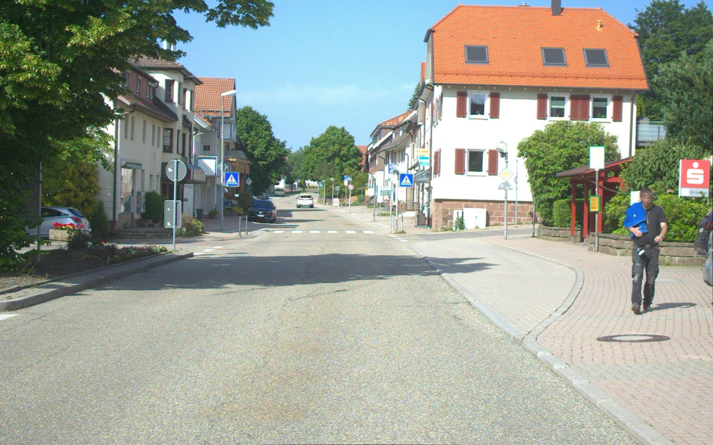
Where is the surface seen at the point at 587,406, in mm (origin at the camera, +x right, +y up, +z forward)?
(1817, -1461, 9903)

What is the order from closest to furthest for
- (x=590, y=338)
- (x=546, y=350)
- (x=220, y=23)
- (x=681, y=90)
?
1. (x=546, y=350)
2. (x=590, y=338)
3. (x=220, y=23)
4. (x=681, y=90)

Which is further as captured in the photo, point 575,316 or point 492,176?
point 492,176

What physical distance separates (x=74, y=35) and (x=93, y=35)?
4.66ft

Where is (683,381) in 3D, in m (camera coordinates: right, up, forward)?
(2.87, -1.42, 11.08)

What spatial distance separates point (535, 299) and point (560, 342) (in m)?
7.12

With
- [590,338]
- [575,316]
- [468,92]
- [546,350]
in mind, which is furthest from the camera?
[468,92]

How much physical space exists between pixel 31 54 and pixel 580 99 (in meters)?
47.8

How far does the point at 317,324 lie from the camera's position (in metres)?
16.8

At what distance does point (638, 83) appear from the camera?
6375cm

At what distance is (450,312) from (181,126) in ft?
176

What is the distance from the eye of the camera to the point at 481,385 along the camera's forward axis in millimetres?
11052

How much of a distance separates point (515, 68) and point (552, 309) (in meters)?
46.2

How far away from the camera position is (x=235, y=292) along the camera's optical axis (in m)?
23.0

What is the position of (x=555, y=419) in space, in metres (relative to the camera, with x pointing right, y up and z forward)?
(1.48, -1.48, 9.35)

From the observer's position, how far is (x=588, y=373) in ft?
38.3

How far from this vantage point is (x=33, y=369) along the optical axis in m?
12.1

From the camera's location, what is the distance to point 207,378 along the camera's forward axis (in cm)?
1142

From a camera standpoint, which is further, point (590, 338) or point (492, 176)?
point (492, 176)

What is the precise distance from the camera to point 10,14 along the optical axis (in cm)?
1927

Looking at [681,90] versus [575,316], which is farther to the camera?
[681,90]

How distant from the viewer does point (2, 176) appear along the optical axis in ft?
70.8

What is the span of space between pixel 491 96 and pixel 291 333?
163 feet
